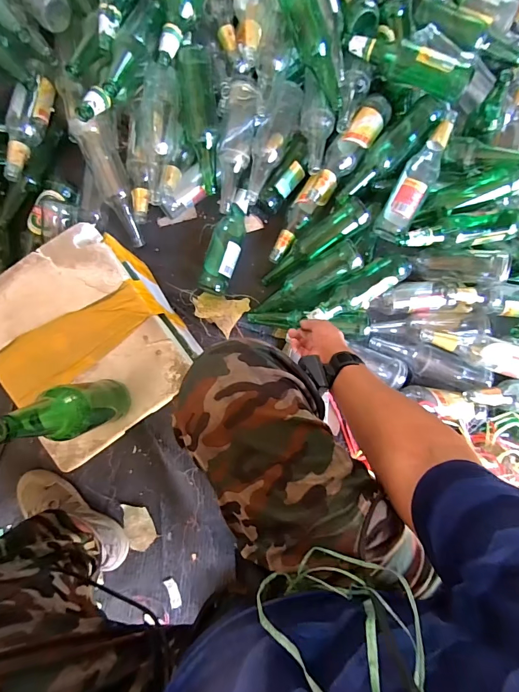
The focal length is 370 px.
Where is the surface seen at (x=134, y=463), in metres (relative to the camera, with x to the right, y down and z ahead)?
(-0.275, 0.257, 0.821)

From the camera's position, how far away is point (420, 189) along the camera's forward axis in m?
0.738

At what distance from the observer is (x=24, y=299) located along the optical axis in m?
0.606

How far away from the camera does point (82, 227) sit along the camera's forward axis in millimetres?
627

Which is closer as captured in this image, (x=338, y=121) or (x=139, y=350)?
(x=139, y=350)

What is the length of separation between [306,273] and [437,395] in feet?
1.223

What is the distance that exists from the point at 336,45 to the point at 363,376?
671 millimetres

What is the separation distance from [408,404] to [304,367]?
18.4cm

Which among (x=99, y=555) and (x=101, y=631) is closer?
(x=101, y=631)

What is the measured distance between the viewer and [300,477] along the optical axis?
332mm

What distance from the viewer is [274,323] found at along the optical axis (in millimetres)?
828

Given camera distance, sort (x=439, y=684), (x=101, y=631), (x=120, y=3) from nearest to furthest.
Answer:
(x=439, y=684) < (x=101, y=631) < (x=120, y=3)

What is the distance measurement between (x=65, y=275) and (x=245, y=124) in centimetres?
49.1

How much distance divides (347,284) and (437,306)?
20.8 cm

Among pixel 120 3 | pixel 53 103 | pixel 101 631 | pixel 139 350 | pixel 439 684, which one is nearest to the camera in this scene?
pixel 439 684

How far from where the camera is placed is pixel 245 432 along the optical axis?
1.073 ft

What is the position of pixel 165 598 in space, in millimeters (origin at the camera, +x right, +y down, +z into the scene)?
(-198, 532, 789)

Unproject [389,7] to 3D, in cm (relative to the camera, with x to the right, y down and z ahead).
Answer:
(26.1, -68.1, 75.4)

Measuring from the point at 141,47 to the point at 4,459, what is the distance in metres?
0.859

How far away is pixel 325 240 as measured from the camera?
836mm

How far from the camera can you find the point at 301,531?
332 millimetres

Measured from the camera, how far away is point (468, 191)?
798 mm

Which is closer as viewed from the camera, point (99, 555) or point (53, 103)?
point (99, 555)
